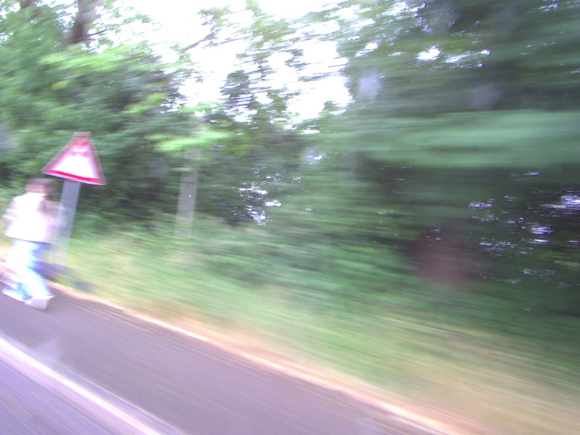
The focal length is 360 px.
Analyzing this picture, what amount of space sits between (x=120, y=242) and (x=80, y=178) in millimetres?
1936

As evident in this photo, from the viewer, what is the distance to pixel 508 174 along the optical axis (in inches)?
91.1

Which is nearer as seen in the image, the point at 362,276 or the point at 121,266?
the point at 362,276

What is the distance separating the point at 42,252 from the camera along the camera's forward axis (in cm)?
438

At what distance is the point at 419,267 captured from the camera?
6.34 meters

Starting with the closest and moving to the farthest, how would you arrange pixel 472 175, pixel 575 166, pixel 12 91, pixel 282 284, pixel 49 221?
1. pixel 575 166
2. pixel 472 175
3. pixel 49 221
4. pixel 282 284
5. pixel 12 91

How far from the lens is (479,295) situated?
4.85m

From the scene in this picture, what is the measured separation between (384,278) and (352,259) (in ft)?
1.61

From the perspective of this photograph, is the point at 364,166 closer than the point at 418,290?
No

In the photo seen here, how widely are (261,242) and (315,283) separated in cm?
159

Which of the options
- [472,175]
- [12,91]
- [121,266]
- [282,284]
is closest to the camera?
[472,175]

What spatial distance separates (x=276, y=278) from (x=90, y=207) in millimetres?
6477

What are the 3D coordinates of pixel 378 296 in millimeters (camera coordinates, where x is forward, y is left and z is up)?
(4641, -1140, -978)

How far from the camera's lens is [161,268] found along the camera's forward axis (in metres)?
6.64

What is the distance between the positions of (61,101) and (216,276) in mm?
5981

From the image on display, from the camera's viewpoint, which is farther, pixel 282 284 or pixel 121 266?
pixel 121 266

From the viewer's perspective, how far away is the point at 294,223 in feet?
20.3

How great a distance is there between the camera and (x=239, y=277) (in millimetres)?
6359

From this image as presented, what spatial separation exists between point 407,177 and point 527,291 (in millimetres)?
1986

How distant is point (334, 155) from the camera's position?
21.0ft

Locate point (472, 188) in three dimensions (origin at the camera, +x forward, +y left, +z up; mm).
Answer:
(3325, -1645, 247)

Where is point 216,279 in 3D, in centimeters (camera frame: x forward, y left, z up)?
(640, 134, -108)

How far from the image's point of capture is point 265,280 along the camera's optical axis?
232 inches
